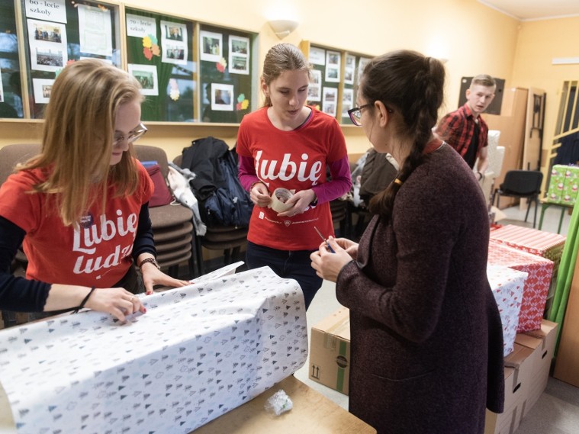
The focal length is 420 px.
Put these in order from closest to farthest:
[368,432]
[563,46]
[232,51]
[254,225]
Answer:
[368,432]
[254,225]
[232,51]
[563,46]

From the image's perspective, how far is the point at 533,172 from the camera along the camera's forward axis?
5.17 m

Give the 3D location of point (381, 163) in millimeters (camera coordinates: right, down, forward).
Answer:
(813, -470, 3673)

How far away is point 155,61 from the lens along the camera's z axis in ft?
9.92

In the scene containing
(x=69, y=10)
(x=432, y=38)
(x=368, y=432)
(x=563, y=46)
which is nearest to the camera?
(x=368, y=432)

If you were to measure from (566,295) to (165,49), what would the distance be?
3.01 meters

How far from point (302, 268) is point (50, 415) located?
105 cm

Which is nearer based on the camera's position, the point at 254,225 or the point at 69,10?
the point at 254,225

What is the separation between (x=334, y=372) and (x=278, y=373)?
1206 millimetres

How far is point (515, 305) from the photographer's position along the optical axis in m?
1.72

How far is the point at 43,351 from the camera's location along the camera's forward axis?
772 mm

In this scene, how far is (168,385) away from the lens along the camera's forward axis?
79 cm

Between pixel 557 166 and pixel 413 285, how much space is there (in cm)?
445

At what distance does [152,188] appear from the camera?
128cm

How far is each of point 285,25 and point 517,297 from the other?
9.61 ft

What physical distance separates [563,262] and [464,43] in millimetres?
4791

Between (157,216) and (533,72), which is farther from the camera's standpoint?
(533,72)

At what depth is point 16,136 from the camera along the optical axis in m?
2.63

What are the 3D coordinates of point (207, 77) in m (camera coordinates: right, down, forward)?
(-0.64, -1.09, 3.31)

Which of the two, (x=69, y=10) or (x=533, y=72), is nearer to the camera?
(x=69, y=10)

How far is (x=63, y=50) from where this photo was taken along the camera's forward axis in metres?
2.62

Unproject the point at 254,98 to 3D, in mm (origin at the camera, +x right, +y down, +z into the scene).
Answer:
(-302, -1029, 3638)

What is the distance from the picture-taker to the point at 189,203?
294 cm
